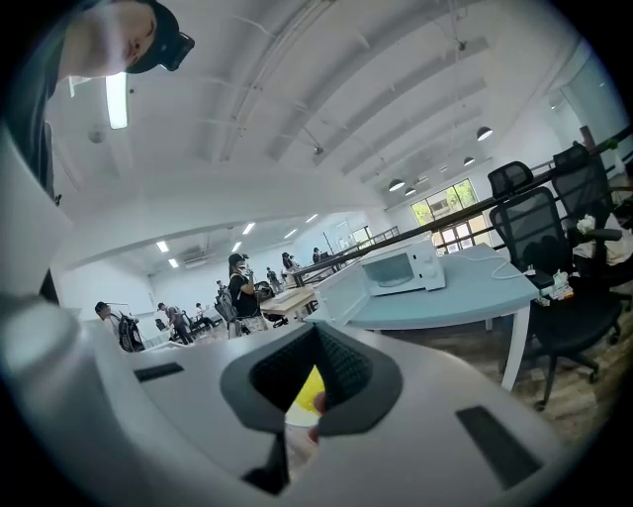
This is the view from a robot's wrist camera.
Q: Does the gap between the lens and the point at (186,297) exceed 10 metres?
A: no
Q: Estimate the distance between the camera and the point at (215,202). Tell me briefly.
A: Looks like 2.13 metres.
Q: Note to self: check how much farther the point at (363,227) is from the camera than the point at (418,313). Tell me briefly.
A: Looks like 4.77 metres.
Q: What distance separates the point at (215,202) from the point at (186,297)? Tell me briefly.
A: ~4.68 metres
